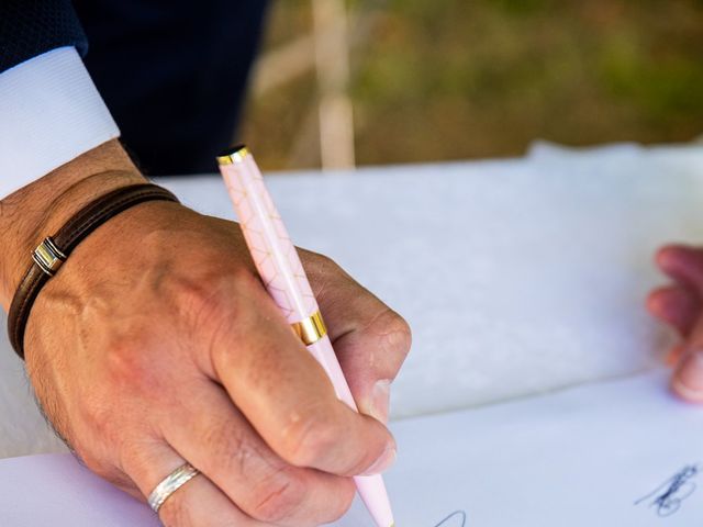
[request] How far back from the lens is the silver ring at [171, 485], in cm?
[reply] Roughly 39.8cm.
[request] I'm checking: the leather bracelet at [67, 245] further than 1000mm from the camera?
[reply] Nope.
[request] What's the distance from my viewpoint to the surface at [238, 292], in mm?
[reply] It's roughly 389mm from the lens.
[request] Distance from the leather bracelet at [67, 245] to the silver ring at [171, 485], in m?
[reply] Around 0.092m.
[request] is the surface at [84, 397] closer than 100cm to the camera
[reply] Yep.
